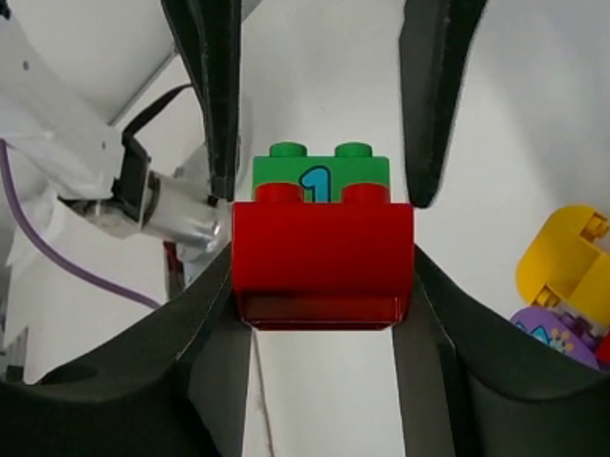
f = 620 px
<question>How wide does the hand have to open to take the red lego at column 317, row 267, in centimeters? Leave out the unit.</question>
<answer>3.2</answer>
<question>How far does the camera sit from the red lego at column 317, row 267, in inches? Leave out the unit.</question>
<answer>4.3</answer>
